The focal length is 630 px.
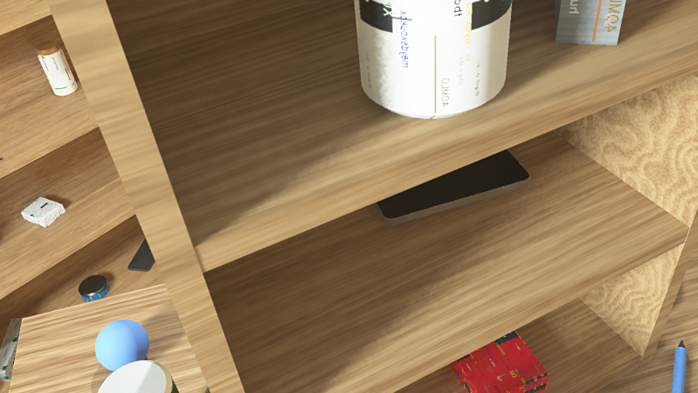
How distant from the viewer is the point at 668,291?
22.52 inches

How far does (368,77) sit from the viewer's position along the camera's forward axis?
35.3cm

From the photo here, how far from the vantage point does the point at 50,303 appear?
189.8 cm

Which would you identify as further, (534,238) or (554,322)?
(554,322)

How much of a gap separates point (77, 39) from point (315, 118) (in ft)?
0.541

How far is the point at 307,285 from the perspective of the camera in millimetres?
508

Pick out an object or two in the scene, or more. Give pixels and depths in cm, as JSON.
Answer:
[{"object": "ball", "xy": [121, 344], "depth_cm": 66.9}, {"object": "box", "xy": [502, 368], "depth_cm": 61.2}]

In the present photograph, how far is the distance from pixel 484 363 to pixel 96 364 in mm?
433

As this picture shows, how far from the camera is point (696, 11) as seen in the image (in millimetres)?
420

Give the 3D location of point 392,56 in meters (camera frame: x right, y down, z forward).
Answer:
(0.023, -0.073, 0.328)

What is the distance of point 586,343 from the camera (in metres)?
0.656

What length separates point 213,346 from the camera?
33.3 centimetres

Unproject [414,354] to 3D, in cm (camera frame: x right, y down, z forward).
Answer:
(4.7, 11.3, 45.0)

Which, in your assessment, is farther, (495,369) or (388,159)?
(495,369)

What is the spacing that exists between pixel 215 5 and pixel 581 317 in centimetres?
49.8

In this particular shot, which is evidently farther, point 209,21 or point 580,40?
point 209,21

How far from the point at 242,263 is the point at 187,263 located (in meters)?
0.243

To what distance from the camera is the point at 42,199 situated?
1.764m
